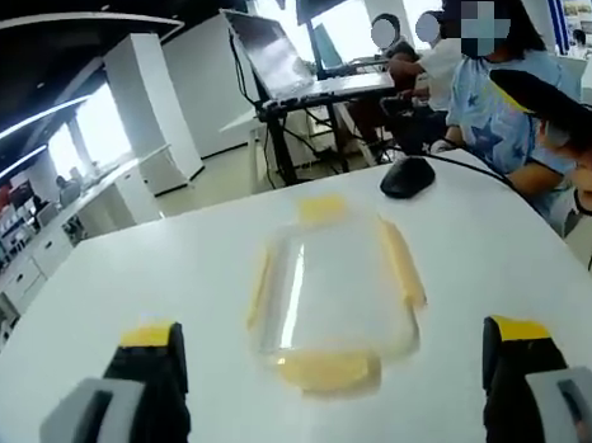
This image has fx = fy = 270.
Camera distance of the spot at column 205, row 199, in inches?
I'd estimate 117.0 inches.
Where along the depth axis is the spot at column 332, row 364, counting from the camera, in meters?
The spot at column 332, row 364 sits about 0.174 meters away.
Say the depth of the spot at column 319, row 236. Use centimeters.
It's about 34.5 centimeters away.
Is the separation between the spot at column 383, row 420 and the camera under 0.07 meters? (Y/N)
N
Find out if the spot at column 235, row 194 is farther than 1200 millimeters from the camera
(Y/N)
Y
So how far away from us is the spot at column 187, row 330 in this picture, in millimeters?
272 millimeters.
